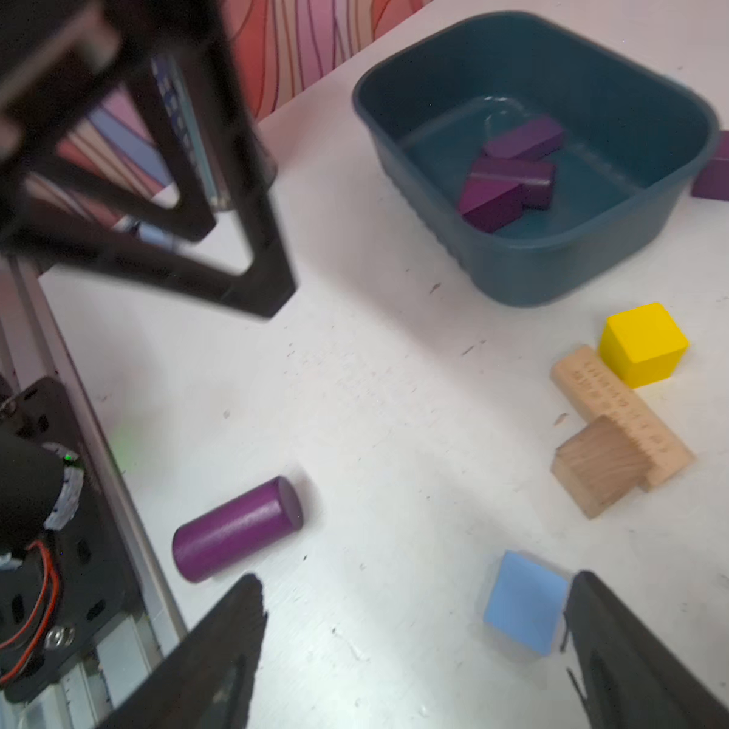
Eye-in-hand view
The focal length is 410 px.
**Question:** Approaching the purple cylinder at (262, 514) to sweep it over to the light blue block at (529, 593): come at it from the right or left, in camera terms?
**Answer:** Left.

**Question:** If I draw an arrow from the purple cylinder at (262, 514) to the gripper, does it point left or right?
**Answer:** Right.

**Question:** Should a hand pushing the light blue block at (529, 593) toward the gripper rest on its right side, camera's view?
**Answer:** Yes.

